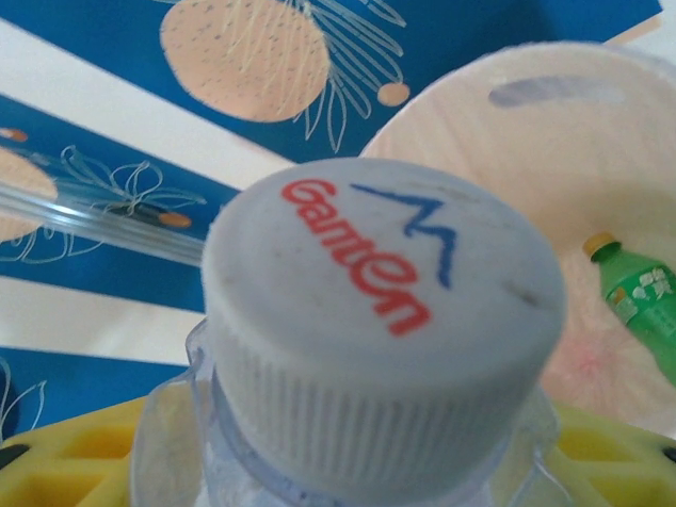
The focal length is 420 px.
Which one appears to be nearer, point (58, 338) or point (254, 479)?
point (254, 479)

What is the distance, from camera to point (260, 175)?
0.626m

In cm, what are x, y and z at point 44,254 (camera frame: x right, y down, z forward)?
(-50.2, 0.1, 70.8)

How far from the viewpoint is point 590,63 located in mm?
221

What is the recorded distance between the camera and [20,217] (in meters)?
0.696

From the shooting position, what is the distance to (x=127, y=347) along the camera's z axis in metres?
0.764

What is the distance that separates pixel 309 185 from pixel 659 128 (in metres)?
0.243

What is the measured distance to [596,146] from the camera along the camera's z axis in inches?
11.92

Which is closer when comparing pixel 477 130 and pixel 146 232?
pixel 477 130

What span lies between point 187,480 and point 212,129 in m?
0.514

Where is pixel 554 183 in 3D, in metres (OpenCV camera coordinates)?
(0.192, -0.062, 0.368)

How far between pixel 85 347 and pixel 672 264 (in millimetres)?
831

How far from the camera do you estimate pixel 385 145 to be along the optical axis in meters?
0.330

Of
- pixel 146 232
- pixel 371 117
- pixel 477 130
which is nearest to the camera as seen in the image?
pixel 477 130

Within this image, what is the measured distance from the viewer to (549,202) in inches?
15.43

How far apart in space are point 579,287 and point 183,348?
703 mm

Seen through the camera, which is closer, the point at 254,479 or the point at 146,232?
the point at 254,479

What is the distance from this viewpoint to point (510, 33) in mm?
379

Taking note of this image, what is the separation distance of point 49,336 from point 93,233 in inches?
7.47

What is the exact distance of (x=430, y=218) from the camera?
0.082 metres

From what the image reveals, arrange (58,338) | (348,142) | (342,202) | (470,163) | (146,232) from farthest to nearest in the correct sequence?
1. (146,232)
2. (58,338)
3. (348,142)
4. (470,163)
5. (342,202)

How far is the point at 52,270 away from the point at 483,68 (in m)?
0.747

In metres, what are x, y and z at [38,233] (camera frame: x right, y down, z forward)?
(-0.513, -0.034, 0.710)
